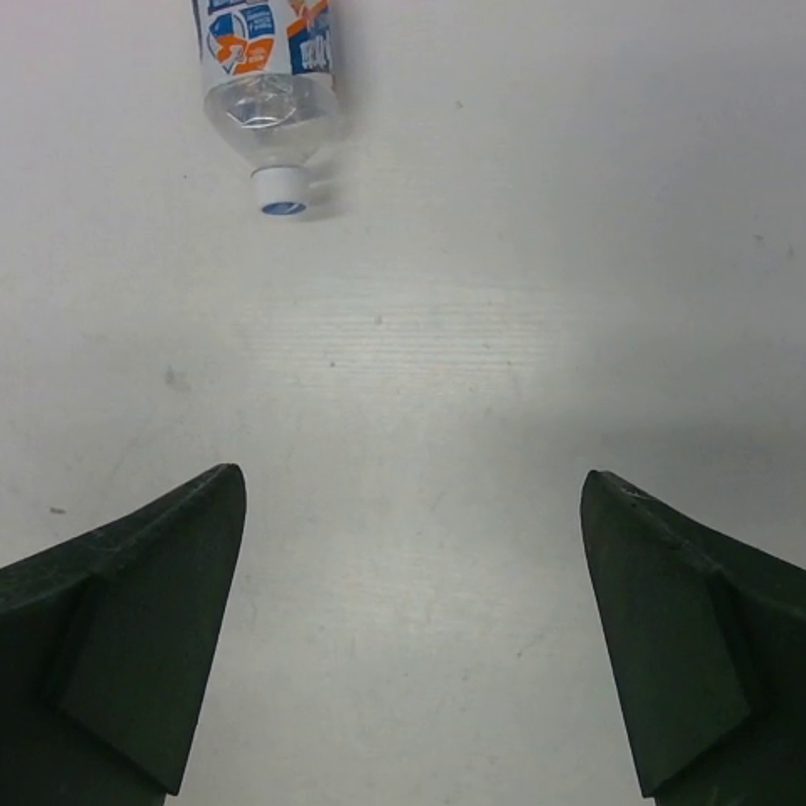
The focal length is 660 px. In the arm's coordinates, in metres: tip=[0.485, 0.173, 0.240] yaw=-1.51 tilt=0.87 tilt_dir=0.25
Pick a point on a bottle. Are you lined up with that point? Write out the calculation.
Bottle: at (264, 49)
Where the gripper would land, going straight down: (506, 425)
Offset right in the picture ≈ -0.117 m
Offset up in the picture ≈ 0.192 m
Picture right, in the arm's axes = (cos(yaw), sin(yaw)) = (cos(-1.51), sin(-1.51)) = (0.061, -0.998)
Picture up, in the arm's axes = (-sin(yaw), cos(yaw)) = (0.998, 0.061)
Move = offset right × picture right + offset up × picture up = -0.117 × (0.061, -0.998) + 0.192 × (0.998, 0.061) = (0.184, 0.128) m
Goal = tip + move = (0.485, 0.173) + (0.184, 0.128) = (0.669, 0.301) m
Distance to move = √(0.184² + 0.128²) = 0.224 m
Lined up (within 0.02 m)? 0.224 ≥ 0.02, so no
